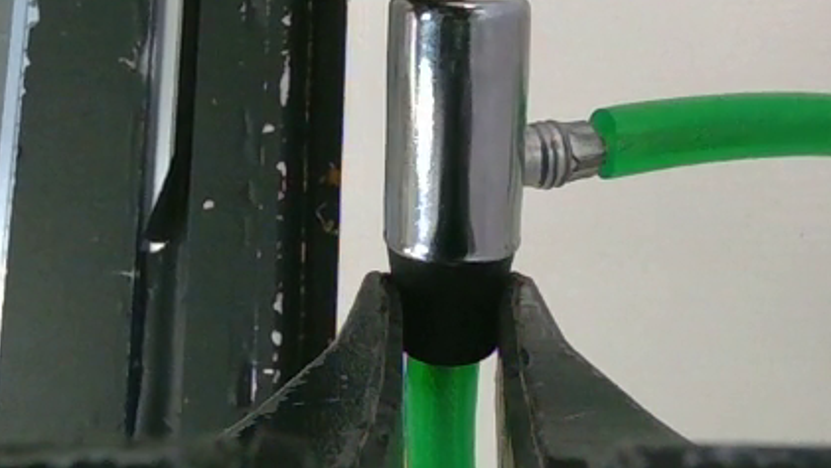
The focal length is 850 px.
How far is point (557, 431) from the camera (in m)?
0.081
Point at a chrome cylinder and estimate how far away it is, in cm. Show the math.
Pixel: (460, 34)
Edges: (388, 127), (522, 130)
Size in the image = √((522 - 388)² + (130 - 127)²) = 134 px
Real size ≈ 2.0 cm
Depth = focal length · real size / size in the image = 850 · 2.0 / 134 = 12.7 cm
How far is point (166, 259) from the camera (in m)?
0.339
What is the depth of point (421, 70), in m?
0.121
